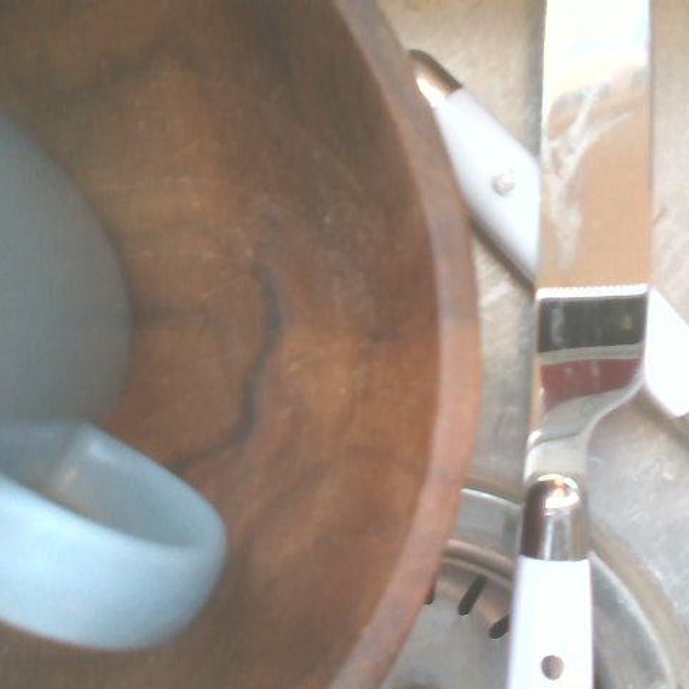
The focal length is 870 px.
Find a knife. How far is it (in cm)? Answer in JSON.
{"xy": [597, 200], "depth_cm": 16.7}
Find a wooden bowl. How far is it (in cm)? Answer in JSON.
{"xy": [249, 142], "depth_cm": 16.3}
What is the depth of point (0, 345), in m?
0.094
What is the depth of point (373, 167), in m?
0.140
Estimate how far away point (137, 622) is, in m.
0.097
